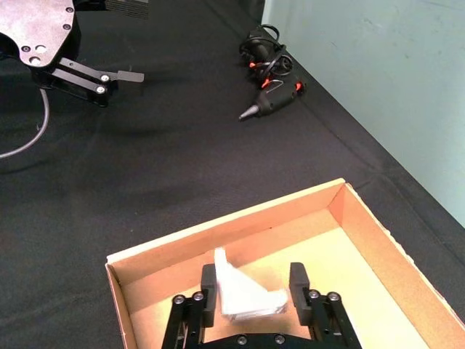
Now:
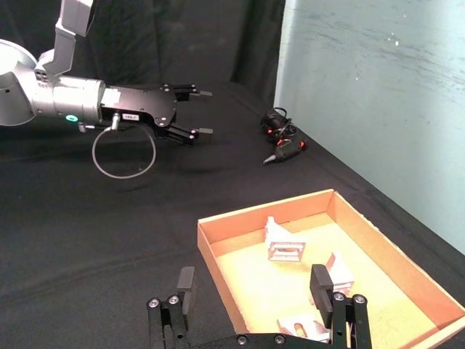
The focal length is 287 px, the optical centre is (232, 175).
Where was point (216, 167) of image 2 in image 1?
[166, 125]
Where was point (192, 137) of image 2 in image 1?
[102, 89]
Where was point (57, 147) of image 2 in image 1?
out of view
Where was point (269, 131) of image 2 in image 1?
[252, 64]
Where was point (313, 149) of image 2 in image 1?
[313, 94]
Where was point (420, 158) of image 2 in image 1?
[446, 107]
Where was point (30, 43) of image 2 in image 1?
out of view
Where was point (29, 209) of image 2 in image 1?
out of view
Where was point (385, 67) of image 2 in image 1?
out of view
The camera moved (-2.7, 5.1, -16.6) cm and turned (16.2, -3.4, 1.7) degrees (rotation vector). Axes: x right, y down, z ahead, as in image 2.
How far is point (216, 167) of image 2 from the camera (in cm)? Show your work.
Match in image 1: (166, 125)
Lens distortion: small
With the camera's turn undone = (166, 125) rotated by (-16.2, 3.4, -1.7) degrees = (184, 209)
Disparity in y = 209 − 167 = 42 px
Pixels from centre = 209 − 175 = 34 px
Depth = (focal length × move down − pixels from centre × move ahead) ÷ disparity = (287 × 5.1 − 34 × (-16.6)) ÷ 42 = (1463.7 − (-564.4)) ÷ 42 = 2028.1 ÷ 42 = 48.3 cm
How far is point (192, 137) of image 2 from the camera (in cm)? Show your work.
Match in image 1: (102, 89)
Lens distortion: small
With the camera's turn undone = (102, 89) rotated by (-16.2, 3.4, -1.7) degrees = (126, 177)
Disparity in x = 126 − 192 = -66 px
Pixels from centre = 126 − 232 = -106 px
Depth = (focal length × move right − pixels from centre × move ahead) ÷ disparity = (287 × (-2.7) − (-106) × (-16.6)) ÷ (-66) = (-774.9 − 1759.6) ÷ (-66) = -2534.5 ÷ (-66) = 38.4 cm
